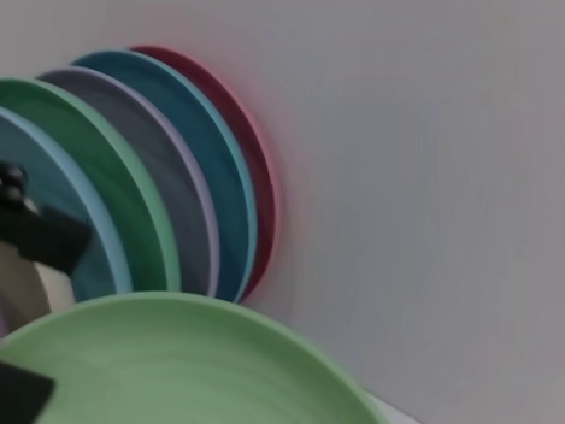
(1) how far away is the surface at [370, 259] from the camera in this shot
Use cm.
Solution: 44.9 cm
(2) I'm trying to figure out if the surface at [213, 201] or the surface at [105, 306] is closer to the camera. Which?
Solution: the surface at [105, 306]
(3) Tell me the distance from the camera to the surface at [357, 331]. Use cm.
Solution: 47.8 cm
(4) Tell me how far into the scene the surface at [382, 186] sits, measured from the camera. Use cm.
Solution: 42.4 cm
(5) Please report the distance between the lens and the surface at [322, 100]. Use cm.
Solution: 42.5 cm
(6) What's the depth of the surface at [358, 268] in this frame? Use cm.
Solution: 45.7 cm
